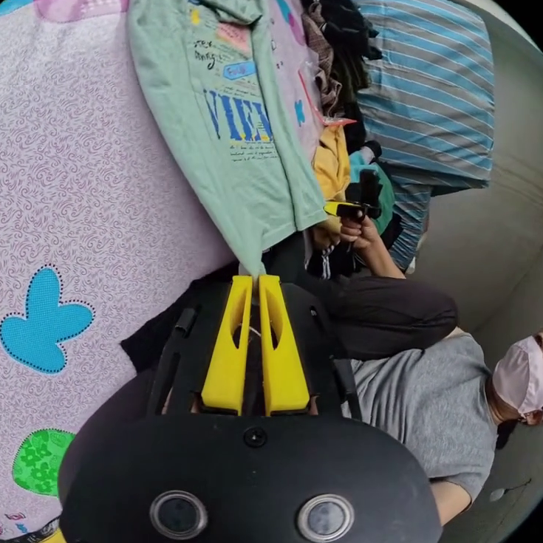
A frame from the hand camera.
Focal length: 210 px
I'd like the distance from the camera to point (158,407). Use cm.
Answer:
It's roughly 5.3 cm from the lens.
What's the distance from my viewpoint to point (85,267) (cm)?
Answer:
Close to 15.3 cm.
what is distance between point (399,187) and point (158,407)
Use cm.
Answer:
My estimate is 171.2 cm.
